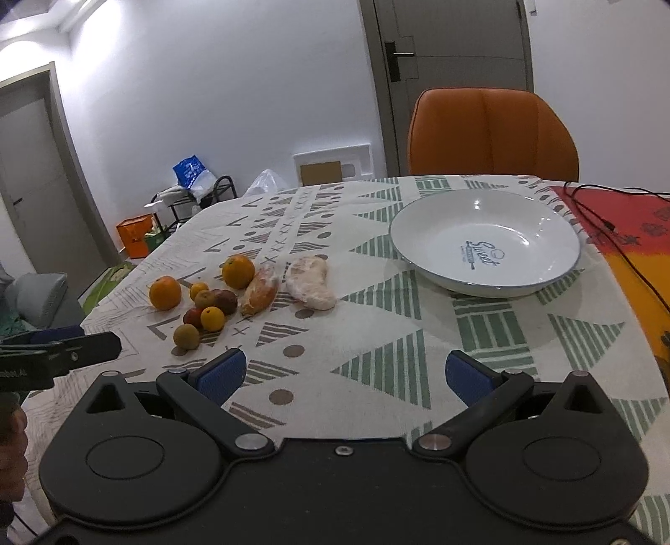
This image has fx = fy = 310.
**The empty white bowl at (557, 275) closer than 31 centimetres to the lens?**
yes

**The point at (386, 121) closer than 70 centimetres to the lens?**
no

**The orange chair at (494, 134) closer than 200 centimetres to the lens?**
yes

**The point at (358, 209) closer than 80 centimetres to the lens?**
yes

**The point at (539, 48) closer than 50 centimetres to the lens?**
no

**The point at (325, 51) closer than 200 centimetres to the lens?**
yes

